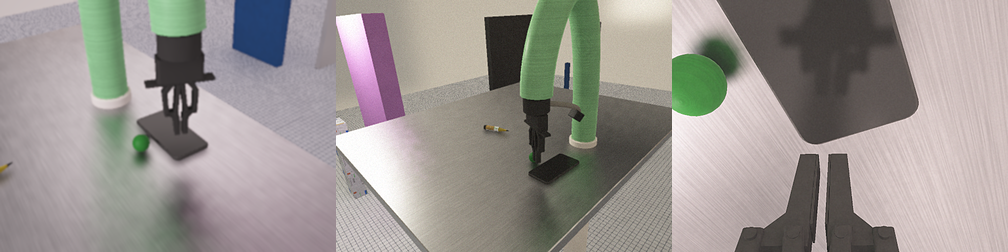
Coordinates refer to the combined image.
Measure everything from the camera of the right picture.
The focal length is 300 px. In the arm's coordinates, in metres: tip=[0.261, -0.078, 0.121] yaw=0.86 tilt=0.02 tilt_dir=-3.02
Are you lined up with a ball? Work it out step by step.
Ball: at (696, 85)
Spot straight below the gripper: (828, 119)
Error right in the image ≈ -0.059 m
Error up in the image ≈ 0.033 m
Image right, in the arm's axes = (cos(yaw), sin(yaw)) = (cos(0.86), sin(0.86)) = (0.652, 0.758)
Image up, in the arm's axes = (-sin(yaw), cos(yaw)) = (-0.758, 0.652)
Move = error right × image right + error up × image up = -0.059 × (0.652, 0.758) + 0.033 × (-0.758, 0.652) = (-0.063, -0.023) m
Goal = tip + move = (0.261, -0.078) + (-0.063, -0.023) = (0.198, -0.101) m
Length of the move = √((-0.063)² + (-0.023)²) = 0.067 m
Lined up (within 0.02 m)? 0.067 ≥ 0.02, so no
